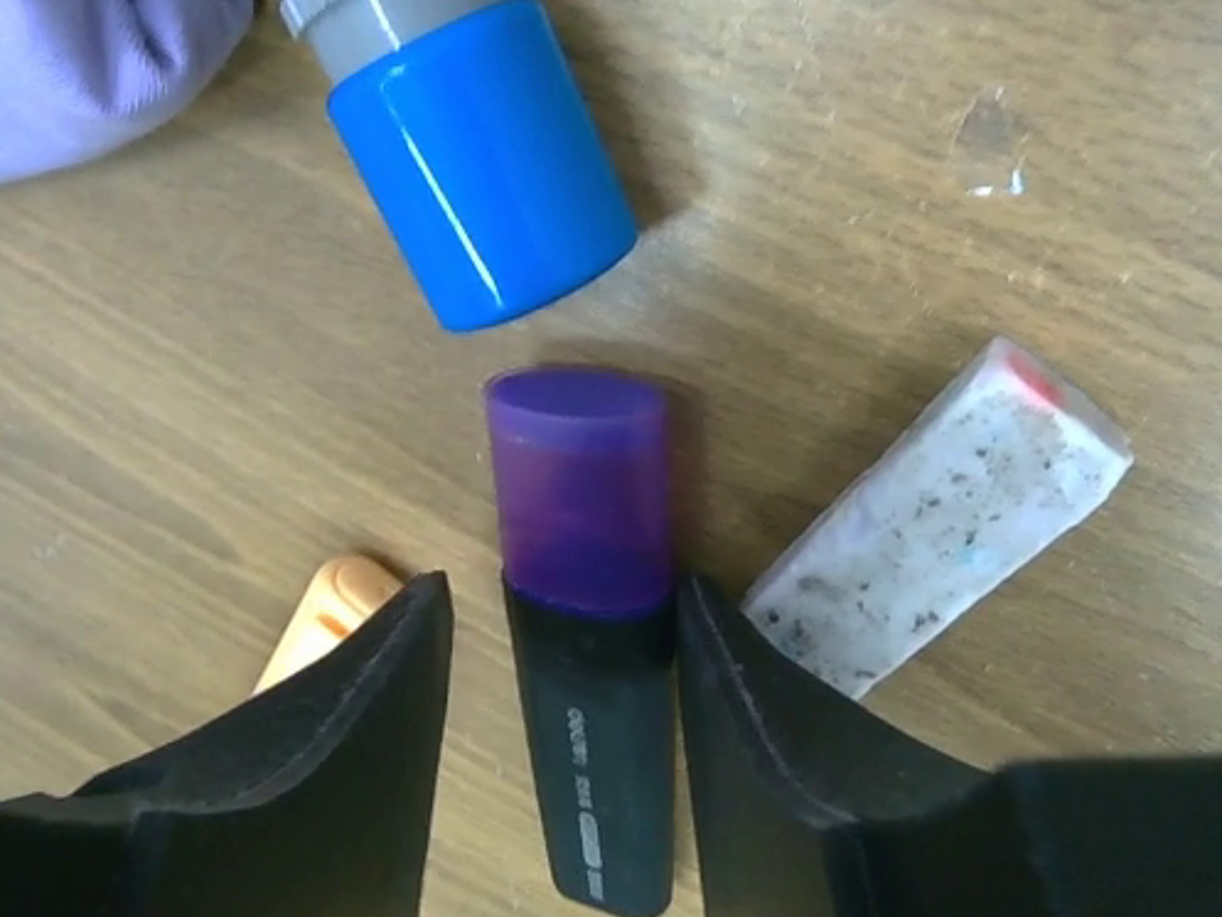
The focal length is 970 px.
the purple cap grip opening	2 centimeters.
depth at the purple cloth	10 centimeters.
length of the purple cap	3 centimeters.
